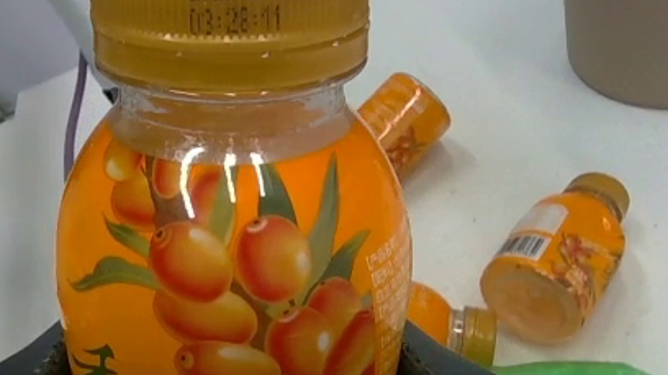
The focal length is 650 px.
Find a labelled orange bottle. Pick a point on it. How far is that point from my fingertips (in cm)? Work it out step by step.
Where the fingertips would meet: at (237, 292), depth ≈ 14.9 cm
Labelled orange bottle: at (555, 262), depth ≈ 36.2 cm
Ahead = object depth - fingertip depth = 36.2 - 14.9 = 21.3 cm
Right of the fingertips ≈ 17.8 cm
Down from the fingertips ≈ 0.9 cm
Distance = sqrt(ahead^2 + right^2 + down^2) = sqrt(21.3^2 + 17.8^2 + 0.9^2) = 27.8 cm
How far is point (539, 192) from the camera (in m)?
0.48
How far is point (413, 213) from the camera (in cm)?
50.5
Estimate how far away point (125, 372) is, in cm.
9.4
